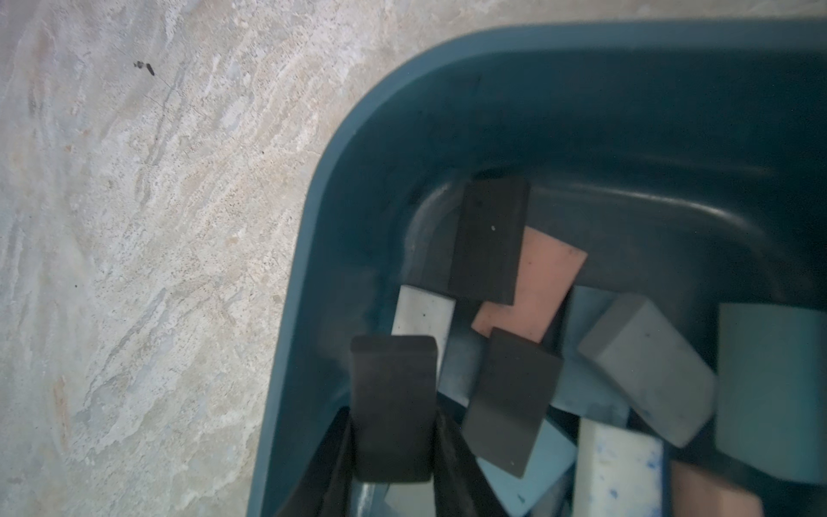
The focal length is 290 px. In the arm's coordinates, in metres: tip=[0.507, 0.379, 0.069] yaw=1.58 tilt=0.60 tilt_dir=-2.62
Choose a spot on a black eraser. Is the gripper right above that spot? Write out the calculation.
Black eraser: pixel (393, 380)
Spot straight below the gripper: (396, 424)
Error right in the image ≈ 0.004 m
Error up in the image ≈ 0.018 m
Image right, in the arm's axes = (cos(yaw), sin(yaw)) = (cos(1.58), sin(1.58)) = (-0.009, 1.000)
Image up, in the arm's axes = (-sin(yaw), cos(yaw)) = (-1.000, -0.009)
Move = error right × image right + error up × image up = 0.004 × (-0.009, 1.000) + 0.018 × (-1.000, -0.009) = (-0.018, 0.004) m
Target = tip + move = (0.507, 0.379) + (-0.018, 0.004) = (0.489, 0.383) m
Length of the move = √((-0.018)² + 0.004²) = 0.018 m
Lined up (within 0.02 m)? 0.018 < 0.02, so yes
